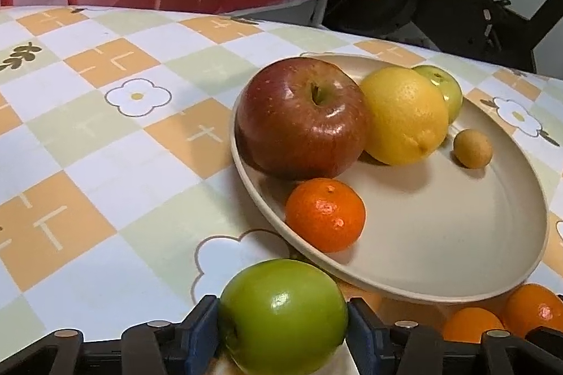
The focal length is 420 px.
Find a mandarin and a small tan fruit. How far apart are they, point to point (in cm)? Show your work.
Mandarin: pixel (327, 214), depth: about 18.4 cm
Small tan fruit: pixel (473, 148), depth: about 25.4 cm
Offset in the image plane: about 11.4 cm
Depth offset = 25.4 - 18.4 = 7.0 cm
Total distance = sqrt(offset in the image plane^2 + depth offset^2) = sqrt(11.4^2 + 7.0^2) = 13.4 cm
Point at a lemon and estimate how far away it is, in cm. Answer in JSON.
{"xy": [406, 116], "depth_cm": 21.1}
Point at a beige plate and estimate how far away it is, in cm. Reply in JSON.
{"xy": [431, 254], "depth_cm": 21.4}
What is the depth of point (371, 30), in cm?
126.0
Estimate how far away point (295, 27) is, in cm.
37.1
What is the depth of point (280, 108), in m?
0.19
